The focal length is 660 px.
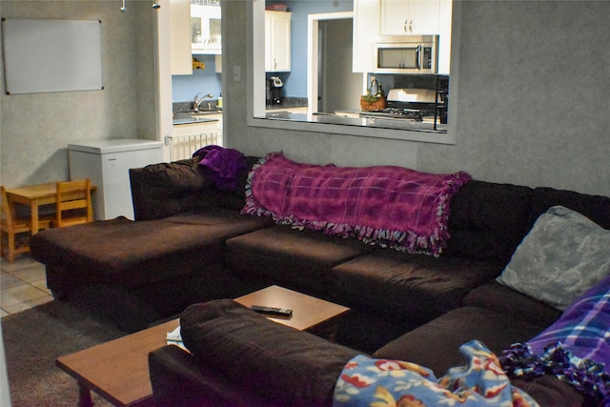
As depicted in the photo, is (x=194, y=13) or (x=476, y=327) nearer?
(x=476, y=327)

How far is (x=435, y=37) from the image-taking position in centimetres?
694

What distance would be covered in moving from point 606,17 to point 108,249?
9.24ft

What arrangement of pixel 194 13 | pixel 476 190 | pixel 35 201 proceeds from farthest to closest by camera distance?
1. pixel 194 13
2. pixel 35 201
3. pixel 476 190

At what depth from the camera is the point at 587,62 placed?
330cm

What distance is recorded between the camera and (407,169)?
3.91 m

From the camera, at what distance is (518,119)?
3578 mm

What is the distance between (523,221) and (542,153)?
45cm

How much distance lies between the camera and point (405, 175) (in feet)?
12.4

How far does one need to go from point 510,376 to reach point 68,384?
219 centimetres

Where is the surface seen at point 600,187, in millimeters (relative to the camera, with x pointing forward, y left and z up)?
(3340, -1494, 82)

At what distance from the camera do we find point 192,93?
7906 millimetres

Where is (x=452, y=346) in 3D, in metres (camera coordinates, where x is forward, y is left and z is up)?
(2.41, -0.54, -0.52)

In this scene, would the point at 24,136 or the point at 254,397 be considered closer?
the point at 254,397

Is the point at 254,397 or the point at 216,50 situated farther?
the point at 216,50

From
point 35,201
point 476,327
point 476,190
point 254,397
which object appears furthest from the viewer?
point 35,201

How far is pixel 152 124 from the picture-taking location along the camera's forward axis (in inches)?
231

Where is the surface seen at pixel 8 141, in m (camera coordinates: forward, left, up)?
(5.12, 2.30, 0.48)

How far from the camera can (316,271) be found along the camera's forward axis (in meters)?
3.40

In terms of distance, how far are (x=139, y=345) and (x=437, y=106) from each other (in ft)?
8.25

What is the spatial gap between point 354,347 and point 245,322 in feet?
6.05

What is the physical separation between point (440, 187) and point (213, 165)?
1.63 metres

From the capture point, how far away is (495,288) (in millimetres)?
2975
